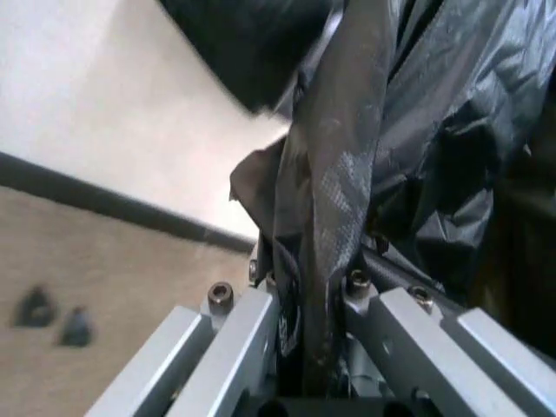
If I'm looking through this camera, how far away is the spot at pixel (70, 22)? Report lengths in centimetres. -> 28.8 cm.
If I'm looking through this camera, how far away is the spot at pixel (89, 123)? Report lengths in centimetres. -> 38.1 cm.
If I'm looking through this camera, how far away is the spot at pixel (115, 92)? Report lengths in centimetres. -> 35.8 cm.
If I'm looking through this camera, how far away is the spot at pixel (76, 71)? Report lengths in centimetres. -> 32.6 cm.
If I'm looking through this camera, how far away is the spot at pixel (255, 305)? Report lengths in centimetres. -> 8.3 cm.
